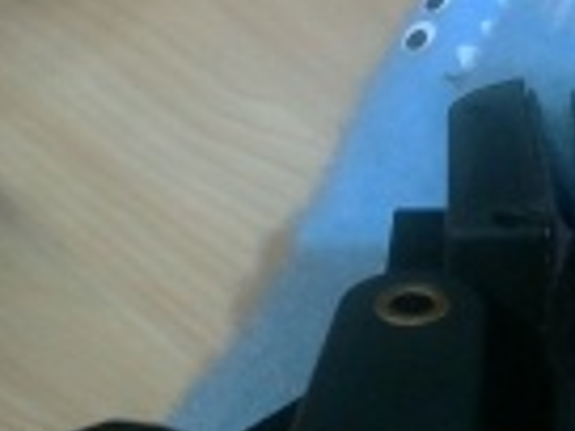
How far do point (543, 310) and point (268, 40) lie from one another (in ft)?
0.843

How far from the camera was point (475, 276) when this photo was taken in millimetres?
75

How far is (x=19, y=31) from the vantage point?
13.48 inches

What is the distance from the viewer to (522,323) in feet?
0.245

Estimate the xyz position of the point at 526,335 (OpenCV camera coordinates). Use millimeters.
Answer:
(20, 10, 75)

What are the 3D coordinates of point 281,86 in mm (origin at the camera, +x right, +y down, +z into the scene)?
(-1, -43, 309)

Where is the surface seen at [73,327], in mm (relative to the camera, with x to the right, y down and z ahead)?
(-58, 31, 279)

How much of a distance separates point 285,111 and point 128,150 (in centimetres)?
5.1

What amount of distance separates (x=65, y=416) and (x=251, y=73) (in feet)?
0.395

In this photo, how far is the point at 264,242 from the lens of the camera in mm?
281

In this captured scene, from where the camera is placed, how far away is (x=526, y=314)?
7.4cm

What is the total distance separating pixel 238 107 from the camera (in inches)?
12.12

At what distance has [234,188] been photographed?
29.3cm

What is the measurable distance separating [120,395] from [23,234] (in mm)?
64

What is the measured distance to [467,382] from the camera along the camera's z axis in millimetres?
62

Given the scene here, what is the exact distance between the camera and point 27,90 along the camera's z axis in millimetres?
327
